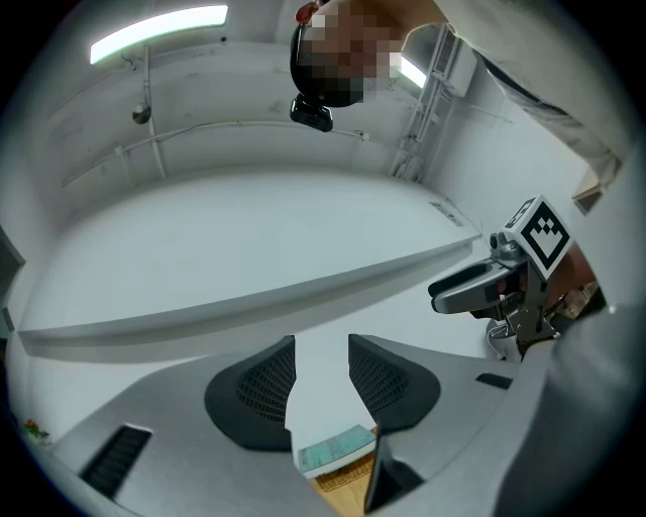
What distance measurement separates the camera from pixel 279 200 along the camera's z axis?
100.4 centimetres

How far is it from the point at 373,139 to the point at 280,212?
69.09 inches

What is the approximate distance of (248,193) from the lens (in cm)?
101.1

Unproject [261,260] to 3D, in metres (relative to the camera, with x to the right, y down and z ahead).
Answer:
(-0.269, 0.000, 0.648)

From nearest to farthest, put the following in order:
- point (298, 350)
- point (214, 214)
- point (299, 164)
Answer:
point (298, 350), point (214, 214), point (299, 164)

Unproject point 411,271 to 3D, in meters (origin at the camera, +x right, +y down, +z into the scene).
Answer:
(0.648, 0.081, 1.014)

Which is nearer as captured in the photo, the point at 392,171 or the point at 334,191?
the point at 334,191

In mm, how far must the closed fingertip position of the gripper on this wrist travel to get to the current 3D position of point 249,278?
556

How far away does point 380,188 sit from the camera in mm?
1601

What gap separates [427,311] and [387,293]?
0.299 metres

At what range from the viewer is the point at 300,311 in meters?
0.688

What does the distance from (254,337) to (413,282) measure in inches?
39.36

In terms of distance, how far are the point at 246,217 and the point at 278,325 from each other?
62.6 cm

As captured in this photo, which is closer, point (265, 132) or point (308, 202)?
point (308, 202)

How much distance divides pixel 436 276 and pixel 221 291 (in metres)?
1.392

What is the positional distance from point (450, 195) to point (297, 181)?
259.3 cm

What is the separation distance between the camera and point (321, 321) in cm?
67.5

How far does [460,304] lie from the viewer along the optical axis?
0.127 m

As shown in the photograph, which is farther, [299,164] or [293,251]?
[299,164]

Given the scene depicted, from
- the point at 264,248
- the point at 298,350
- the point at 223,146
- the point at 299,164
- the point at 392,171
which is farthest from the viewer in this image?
the point at 392,171

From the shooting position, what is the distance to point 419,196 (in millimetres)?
1824

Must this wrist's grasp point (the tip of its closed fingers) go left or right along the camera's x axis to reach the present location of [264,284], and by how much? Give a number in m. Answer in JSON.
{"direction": "left", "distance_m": 0.234}

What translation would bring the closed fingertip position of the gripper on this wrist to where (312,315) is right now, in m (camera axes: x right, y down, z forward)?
(-0.055, 0.207, 0.575)

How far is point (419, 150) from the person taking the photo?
1.944 m

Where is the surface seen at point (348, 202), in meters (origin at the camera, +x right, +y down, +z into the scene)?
(0.212, -0.466, 1.170)

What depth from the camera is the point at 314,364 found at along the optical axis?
1.798ft

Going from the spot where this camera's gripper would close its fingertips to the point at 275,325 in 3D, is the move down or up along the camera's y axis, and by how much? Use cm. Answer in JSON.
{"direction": "down", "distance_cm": 23.6}
